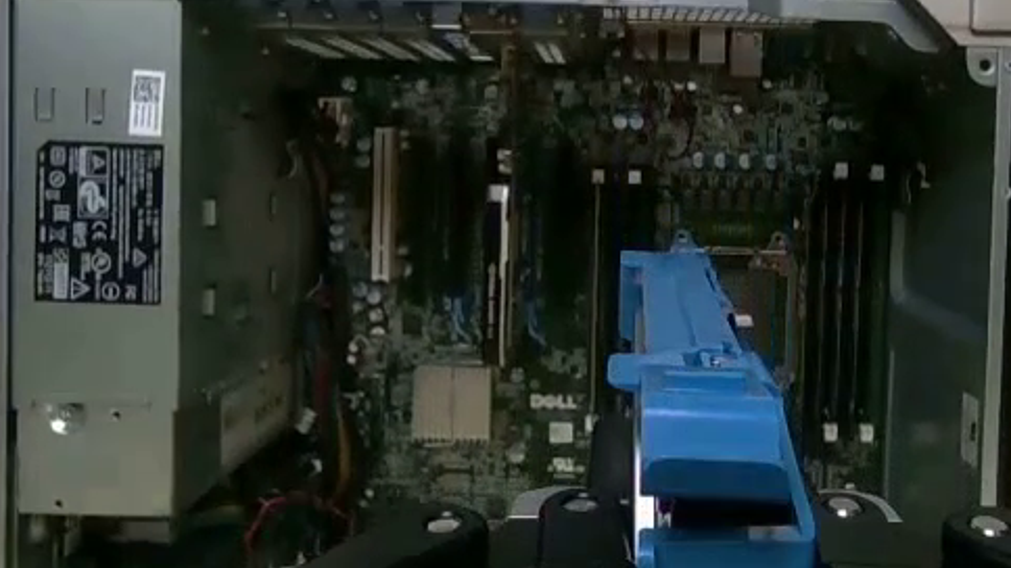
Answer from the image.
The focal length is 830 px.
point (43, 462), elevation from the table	14.1 centimetres
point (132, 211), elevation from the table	14.8 centimetres
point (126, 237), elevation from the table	14.7 centimetres
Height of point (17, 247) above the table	14.7 centimetres
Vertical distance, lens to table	48.1 centimetres
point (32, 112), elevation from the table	15.1 centimetres
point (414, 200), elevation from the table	0.0 centimetres
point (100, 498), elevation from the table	14.0 centimetres
